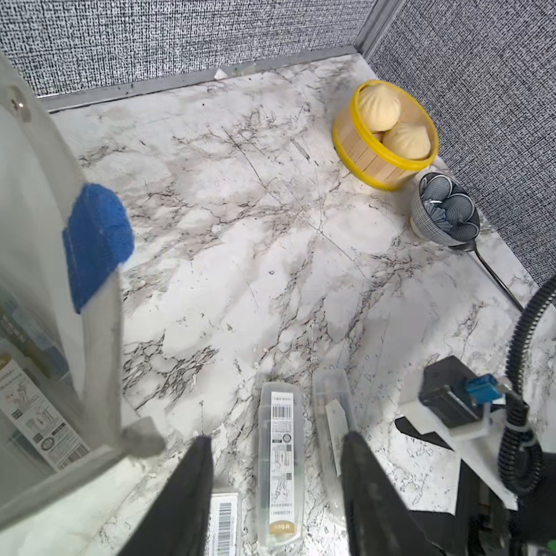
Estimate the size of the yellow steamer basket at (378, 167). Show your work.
Physical size ≈ 14.1 cm
Edges: (349, 102), (418, 170)
Apparent size = √((418 - 349)² + (170 - 102)²) = 97 px
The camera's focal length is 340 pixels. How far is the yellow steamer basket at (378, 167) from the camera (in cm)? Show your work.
Depth = focal length · physical size / apparent size = 340 · 14.1 / 97 = 49.4 cm
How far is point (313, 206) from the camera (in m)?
0.480
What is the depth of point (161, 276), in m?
0.357
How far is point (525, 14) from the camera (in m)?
0.544
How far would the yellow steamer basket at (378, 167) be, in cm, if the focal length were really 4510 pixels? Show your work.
Depth = focal length · physical size / apparent size = 4510 · 14.1 / 97 = 655.6 cm
